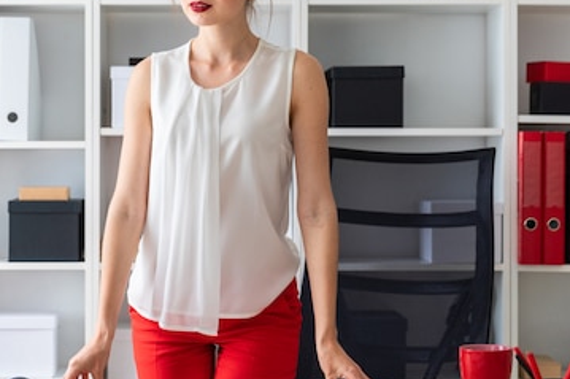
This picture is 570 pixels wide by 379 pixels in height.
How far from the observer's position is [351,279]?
272 cm

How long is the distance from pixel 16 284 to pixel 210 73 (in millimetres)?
1706

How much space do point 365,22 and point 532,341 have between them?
1148 millimetres

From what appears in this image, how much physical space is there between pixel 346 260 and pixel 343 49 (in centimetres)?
101

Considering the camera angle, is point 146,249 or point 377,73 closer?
point 146,249

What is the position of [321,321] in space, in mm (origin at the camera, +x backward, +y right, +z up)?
(-2161, 67, -242)

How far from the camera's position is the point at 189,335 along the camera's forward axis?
216 centimetres

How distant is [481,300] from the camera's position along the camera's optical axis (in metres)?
2.70

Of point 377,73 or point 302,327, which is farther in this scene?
point 377,73

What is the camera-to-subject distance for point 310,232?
2.23 m

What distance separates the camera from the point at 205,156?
2.17m

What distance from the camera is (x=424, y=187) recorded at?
2.87 metres

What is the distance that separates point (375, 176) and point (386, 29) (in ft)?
3.42

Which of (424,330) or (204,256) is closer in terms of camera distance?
(204,256)

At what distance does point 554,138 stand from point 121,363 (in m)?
1.43

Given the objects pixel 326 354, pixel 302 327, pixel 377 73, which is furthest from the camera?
pixel 377 73

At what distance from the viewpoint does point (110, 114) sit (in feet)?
11.8

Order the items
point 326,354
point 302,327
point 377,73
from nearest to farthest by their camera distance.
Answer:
point 326,354, point 302,327, point 377,73

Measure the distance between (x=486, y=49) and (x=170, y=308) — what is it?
193cm

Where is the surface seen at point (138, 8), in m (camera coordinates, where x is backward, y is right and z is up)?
(-3.56, -0.45, 0.56)

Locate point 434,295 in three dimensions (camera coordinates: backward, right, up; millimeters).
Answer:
(-2727, 343, -245)

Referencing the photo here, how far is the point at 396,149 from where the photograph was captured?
372cm

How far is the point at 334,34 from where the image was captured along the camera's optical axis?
3.72m
